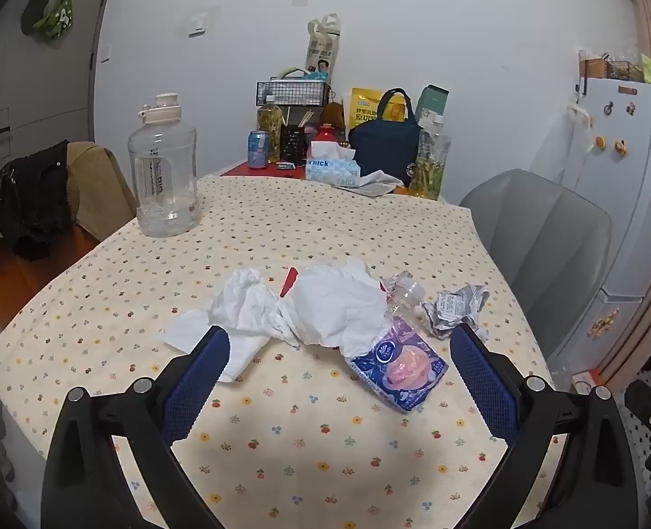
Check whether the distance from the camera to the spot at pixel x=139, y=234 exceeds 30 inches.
no
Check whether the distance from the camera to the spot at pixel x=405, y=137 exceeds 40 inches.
no
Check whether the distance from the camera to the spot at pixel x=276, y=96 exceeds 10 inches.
yes
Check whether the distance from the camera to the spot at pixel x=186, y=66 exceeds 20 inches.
yes
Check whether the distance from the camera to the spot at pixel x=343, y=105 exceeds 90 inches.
no
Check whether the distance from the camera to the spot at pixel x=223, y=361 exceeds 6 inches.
no
